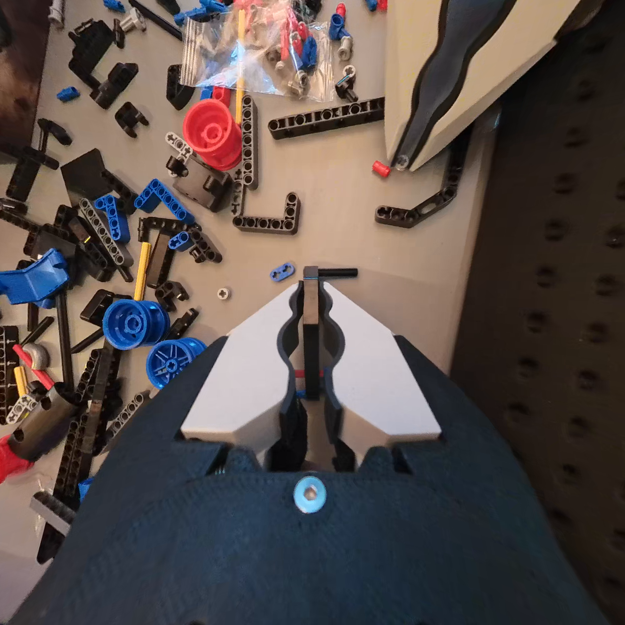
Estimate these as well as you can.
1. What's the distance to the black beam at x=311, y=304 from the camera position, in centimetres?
It's 13.3 centimetres away.
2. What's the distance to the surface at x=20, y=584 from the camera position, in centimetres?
It's 19.1 centimetres away.
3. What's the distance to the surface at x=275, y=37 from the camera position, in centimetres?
It's 15.7 centimetres away.
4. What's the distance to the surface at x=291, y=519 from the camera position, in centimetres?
It's 4.6 centimetres away.
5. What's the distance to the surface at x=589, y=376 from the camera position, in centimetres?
It's 11.7 centimetres away.
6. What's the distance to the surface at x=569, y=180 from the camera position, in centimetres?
It's 11.9 centimetres away.
